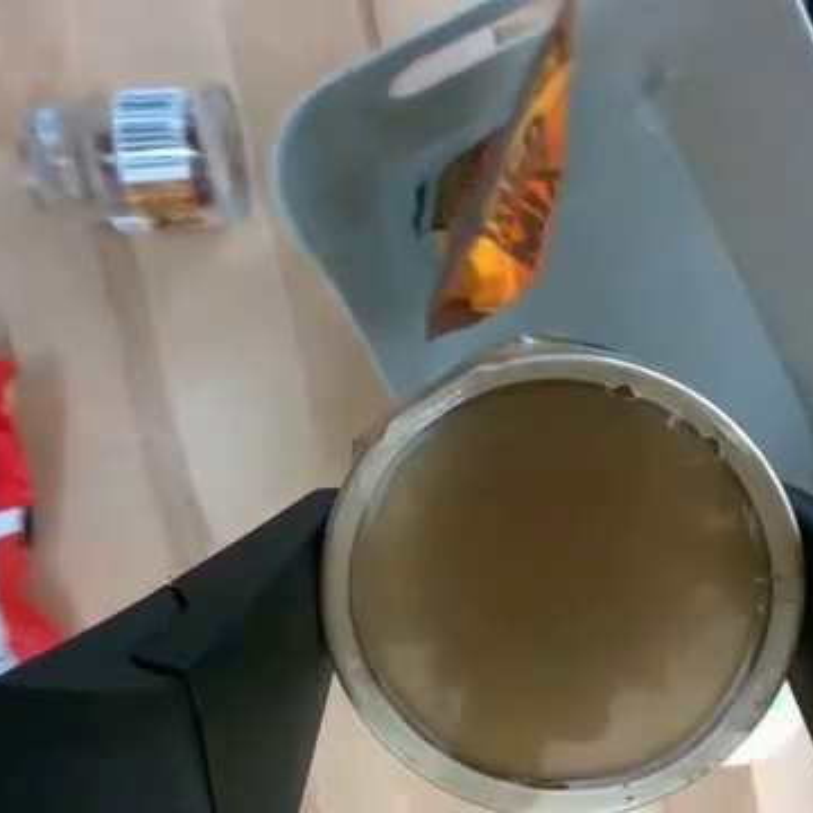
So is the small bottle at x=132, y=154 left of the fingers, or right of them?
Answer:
Left.
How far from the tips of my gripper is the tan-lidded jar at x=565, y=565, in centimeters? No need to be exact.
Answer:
2 cm.
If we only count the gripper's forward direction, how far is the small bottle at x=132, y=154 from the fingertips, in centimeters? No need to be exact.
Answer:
12 cm.
